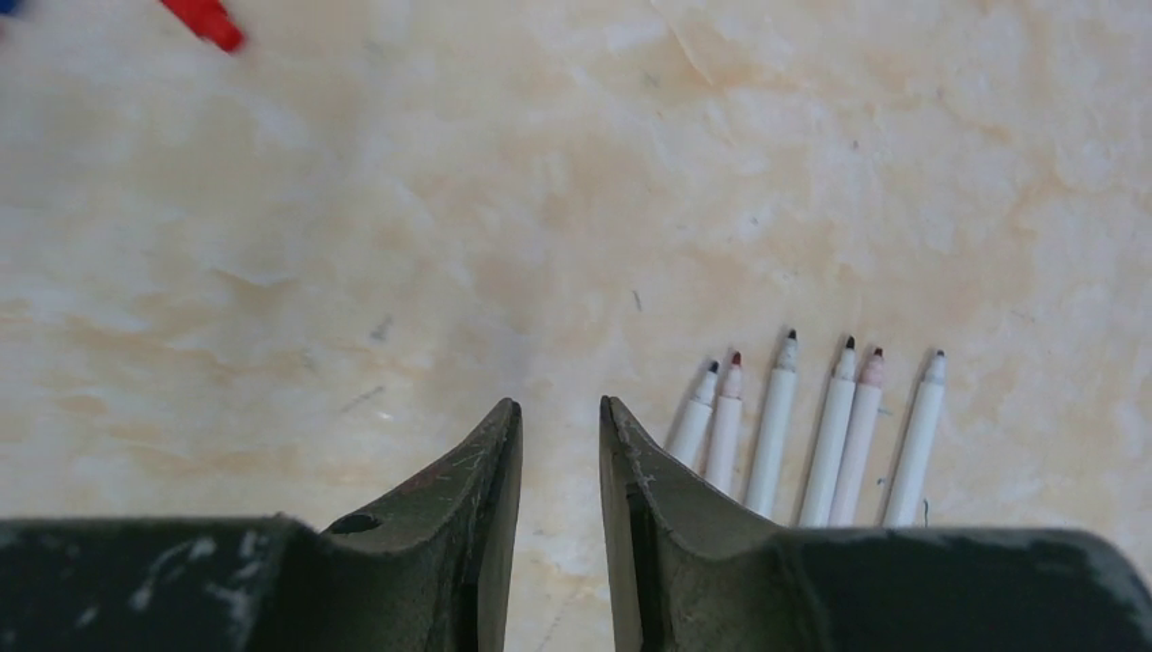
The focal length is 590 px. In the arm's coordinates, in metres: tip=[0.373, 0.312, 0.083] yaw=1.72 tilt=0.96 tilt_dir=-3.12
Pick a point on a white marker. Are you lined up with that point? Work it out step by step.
White marker: at (929, 394)
Spot straight below the gripper: (533, 401)
Error right in the image ≈ 0.157 m
Error up in the image ≈ 0.003 m
Image right, in the arm's axes = (cos(yaw), sin(yaw)) = (cos(1.72), sin(1.72)) = (-0.149, 0.989)
Image up, in the arm's axes = (-sin(yaw), cos(yaw)) = (-0.989, -0.149)
Move = error right × image right + error up × image up = 0.157 × (-0.149, 0.989) + 0.003 × (-0.989, -0.149) = (-0.026, 0.155) m
New position = tip + move = (0.373, 0.312) + (-0.026, 0.155) = (0.347, 0.467) m
Length of the move = √((-0.026)² + 0.155²) = 0.157 m
Lined up (within 0.02 m)? 0.157 ≥ 0.02, so no
